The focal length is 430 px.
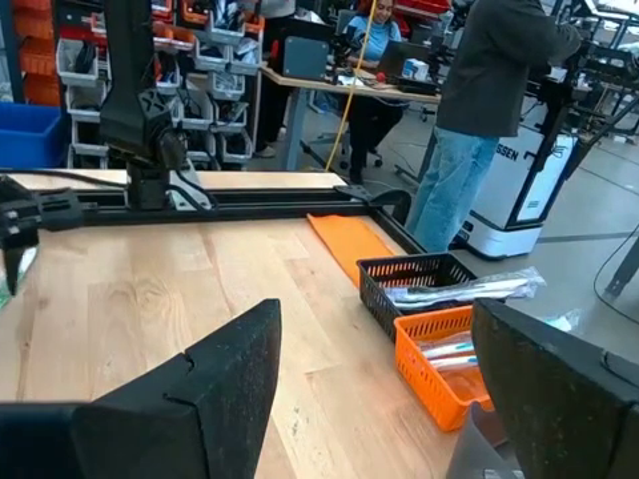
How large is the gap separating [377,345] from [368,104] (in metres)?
2.698

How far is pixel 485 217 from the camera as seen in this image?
8.275 feet

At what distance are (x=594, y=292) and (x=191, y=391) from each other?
292.6 centimetres

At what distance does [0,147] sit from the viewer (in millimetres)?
1801

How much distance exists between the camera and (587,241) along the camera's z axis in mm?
3043

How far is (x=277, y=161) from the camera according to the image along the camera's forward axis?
112.95 inches

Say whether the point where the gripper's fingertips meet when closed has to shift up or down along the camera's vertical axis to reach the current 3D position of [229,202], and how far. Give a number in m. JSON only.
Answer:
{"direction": "up", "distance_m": 0.077}

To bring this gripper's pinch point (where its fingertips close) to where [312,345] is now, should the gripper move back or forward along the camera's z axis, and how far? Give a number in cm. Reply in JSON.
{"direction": "forward", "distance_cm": 35.4}

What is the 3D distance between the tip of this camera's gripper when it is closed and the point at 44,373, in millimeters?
377

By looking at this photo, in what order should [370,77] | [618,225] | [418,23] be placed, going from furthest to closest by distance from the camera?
1. [418,23]
2. [618,225]
3. [370,77]

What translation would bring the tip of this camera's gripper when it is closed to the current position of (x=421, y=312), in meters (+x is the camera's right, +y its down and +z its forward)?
(0.106, 0.067, 0.394)

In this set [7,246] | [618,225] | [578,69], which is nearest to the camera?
[7,246]

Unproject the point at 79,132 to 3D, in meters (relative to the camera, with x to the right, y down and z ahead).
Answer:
(-1.104, -0.494, 2.001)

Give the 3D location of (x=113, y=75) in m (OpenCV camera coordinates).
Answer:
(-0.241, -0.193, 0.508)

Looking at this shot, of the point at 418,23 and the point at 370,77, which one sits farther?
the point at 418,23

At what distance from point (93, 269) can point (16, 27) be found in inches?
88.46

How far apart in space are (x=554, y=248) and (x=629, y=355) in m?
0.999

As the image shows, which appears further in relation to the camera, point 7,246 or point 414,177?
point 414,177

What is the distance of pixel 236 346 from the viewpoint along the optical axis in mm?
76

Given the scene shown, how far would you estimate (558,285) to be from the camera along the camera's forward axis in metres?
2.449

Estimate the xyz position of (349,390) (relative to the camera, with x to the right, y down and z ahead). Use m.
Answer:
(0.030, 0.147, 0.417)

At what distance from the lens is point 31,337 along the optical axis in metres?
0.405

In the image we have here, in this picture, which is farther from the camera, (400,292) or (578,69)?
(578,69)

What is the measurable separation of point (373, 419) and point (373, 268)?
190 mm

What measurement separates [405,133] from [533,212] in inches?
92.47

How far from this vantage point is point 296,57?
2105mm

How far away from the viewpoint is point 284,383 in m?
0.412
